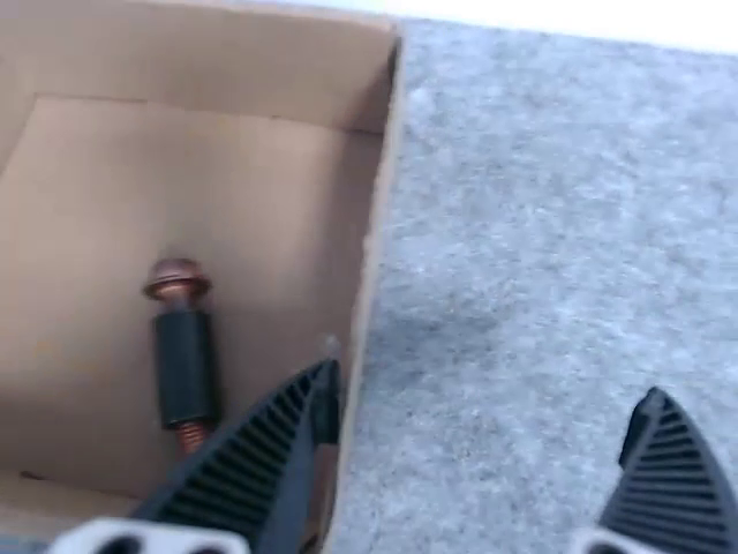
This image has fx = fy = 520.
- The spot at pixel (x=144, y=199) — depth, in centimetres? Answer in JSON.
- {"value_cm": 20.1}
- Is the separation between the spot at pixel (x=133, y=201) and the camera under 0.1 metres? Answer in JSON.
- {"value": false}
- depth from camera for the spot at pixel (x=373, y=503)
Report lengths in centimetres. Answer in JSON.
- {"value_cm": 16.1}
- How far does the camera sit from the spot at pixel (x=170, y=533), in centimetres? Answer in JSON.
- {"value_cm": 7.1}
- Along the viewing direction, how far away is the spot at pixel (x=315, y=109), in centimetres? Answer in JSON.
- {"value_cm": 19.8}
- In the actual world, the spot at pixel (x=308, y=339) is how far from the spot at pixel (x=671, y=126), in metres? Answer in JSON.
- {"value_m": 0.161}
